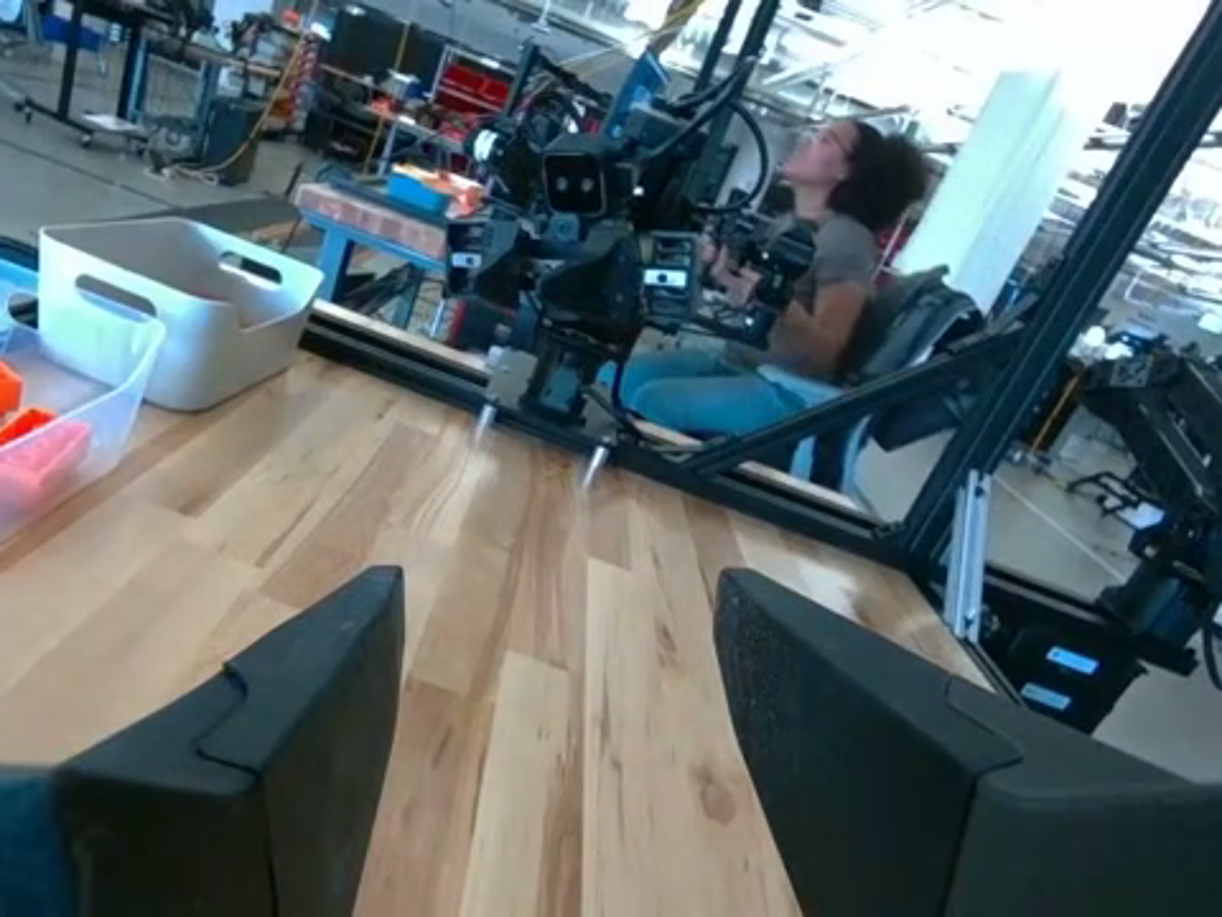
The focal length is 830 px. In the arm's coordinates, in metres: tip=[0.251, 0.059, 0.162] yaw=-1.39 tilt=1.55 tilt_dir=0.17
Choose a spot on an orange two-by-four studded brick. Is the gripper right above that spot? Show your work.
Orange two-by-four studded brick: pixel (26, 457)
Spot straight below the gripper: below the image
Gap right in the image ≈ -0.184 m
Gap up in the image ≈ 0.241 m
Image right, in the arm's axes = (cos(yaw), sin(yaw)) = (cos(-1.39), sin(-1.39)) = (0.180, -0.984)
Image up, in the arm's axes = (-sin(yaw), cos(yaw)) = (0.984, 0.180)
Move = gap right × image right + gap up × image up = -0.184 × (0.180, -0.984) + 0.241 × (0.984, 0.180) = (0.204, 0.224) m
New position = tip + move = (0.251, 0.059) + (0.204, 0.224) = (0.455, 0.283) m
Distance to move = √(0.204² + 0.224²) = 0.303 m
Lined up (within 0.02 m)? 0.303 ≥ 0.02, so no
